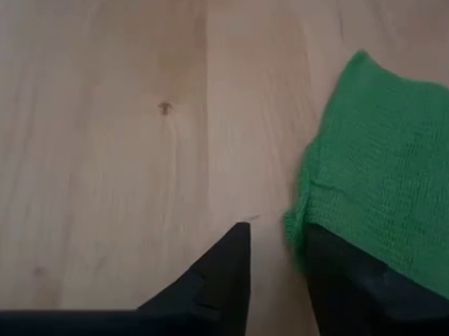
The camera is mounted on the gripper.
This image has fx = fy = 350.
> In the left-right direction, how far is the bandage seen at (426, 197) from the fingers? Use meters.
Should be 0.055 m right.
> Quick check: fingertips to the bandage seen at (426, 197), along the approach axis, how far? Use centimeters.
1.9 cm from the fingertips.
